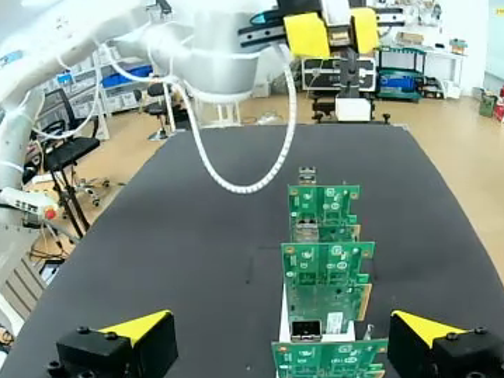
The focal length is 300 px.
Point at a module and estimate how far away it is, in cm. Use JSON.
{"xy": [329, 288], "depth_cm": 22.9}
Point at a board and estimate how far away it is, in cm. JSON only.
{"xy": [322, 373], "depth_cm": 16.3}
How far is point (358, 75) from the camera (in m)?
2.380
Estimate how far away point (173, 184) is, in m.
0.572
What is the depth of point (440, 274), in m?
0.354
